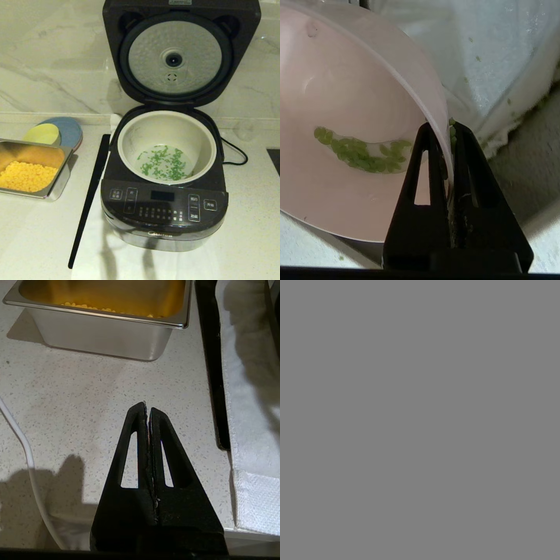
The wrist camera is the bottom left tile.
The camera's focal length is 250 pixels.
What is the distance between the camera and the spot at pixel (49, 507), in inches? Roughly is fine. ~11 in
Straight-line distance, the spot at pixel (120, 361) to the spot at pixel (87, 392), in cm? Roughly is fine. ~8 cm
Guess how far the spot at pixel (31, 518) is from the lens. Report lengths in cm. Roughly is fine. ~26 cm
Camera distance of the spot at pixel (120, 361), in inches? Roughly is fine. ~16 in
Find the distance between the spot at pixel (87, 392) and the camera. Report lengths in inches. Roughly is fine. ~14 in
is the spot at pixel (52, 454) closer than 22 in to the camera yes
